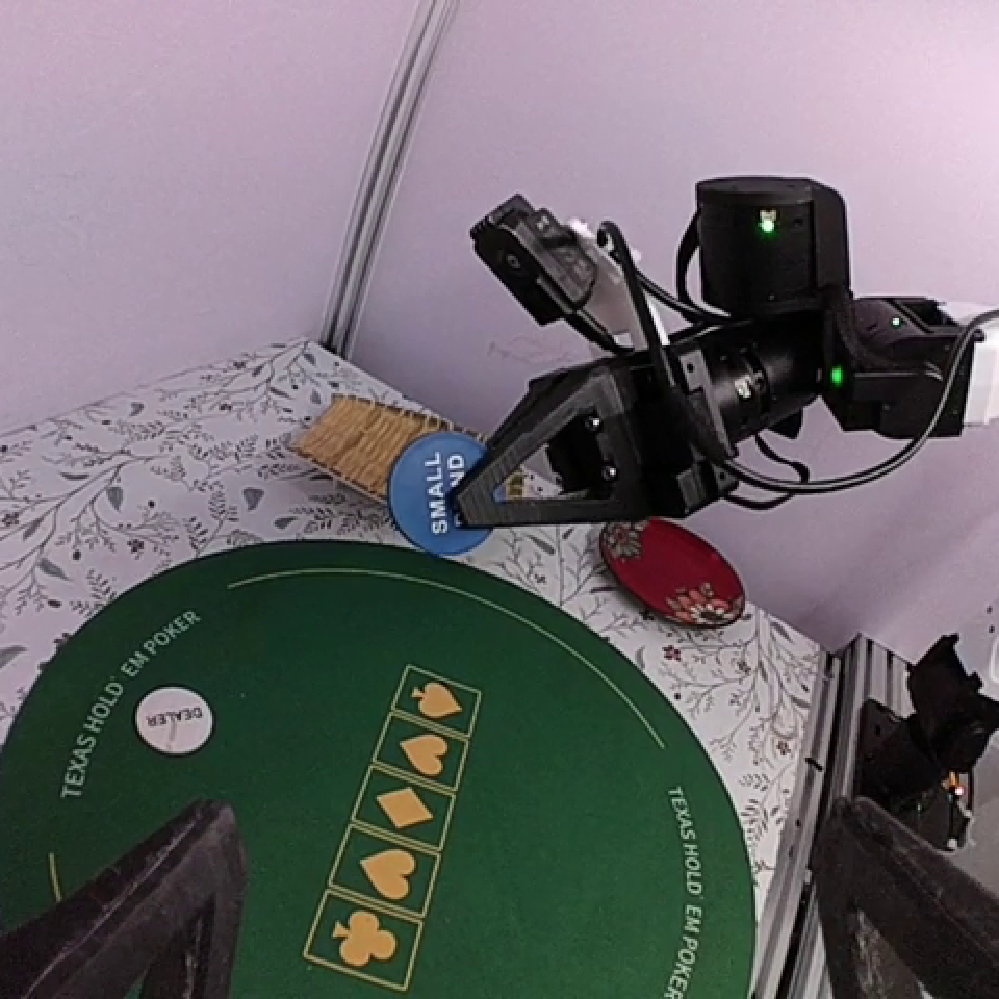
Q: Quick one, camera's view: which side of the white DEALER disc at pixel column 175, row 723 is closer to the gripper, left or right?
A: right
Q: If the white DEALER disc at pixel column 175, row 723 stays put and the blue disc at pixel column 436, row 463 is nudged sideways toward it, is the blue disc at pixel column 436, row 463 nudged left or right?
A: left
